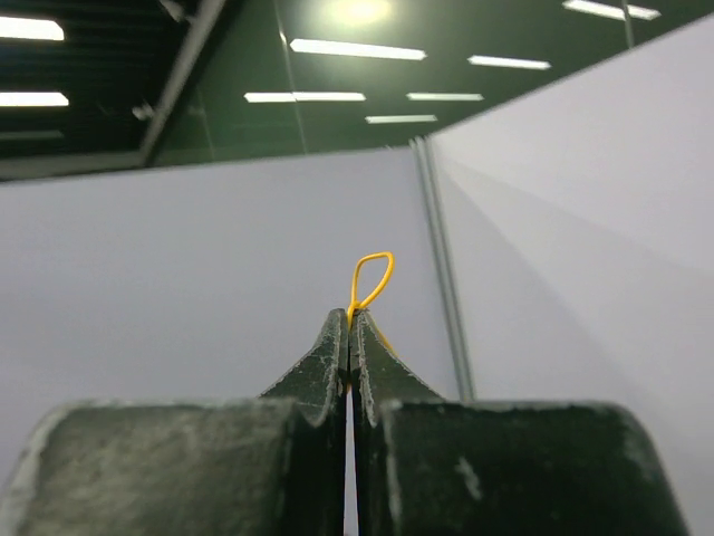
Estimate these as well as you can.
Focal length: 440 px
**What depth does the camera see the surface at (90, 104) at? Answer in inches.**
~152.0 in

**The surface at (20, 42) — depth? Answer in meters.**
~3.083 m

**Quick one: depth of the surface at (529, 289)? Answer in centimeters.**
~82.1 cm

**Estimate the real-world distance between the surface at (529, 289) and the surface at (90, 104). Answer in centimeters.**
~433.2 cm

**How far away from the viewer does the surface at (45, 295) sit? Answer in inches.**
~25.3 in

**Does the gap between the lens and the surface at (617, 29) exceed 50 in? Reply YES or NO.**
YES

